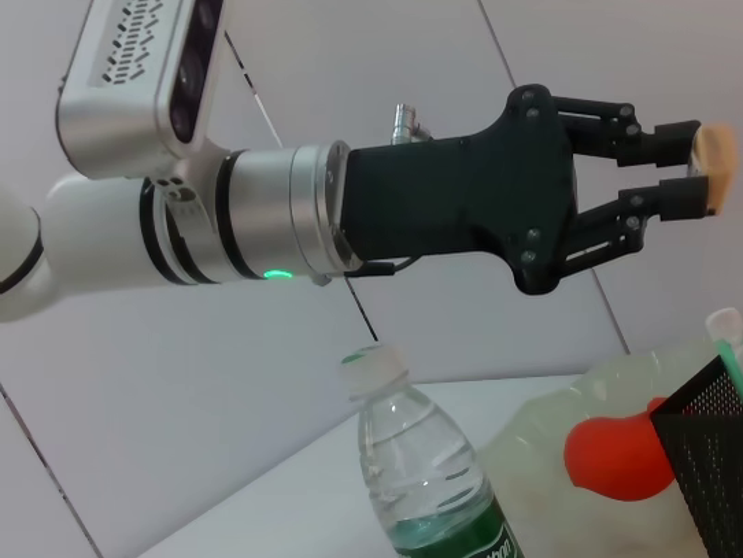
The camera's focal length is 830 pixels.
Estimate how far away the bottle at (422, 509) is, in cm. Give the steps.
Actual span: about 5.7 cm
Opposite edges: (384, 528), (486, 479)
Apparent span = sqrt((486 - 384)^2 + (528 - 479)^2) = 113 px
Depth = focal length * actual span / apparent span = 830 * 5.7 / 113 = 41.9 cm
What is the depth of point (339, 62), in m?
0.884
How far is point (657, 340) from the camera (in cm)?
74.3
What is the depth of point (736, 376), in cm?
39.1
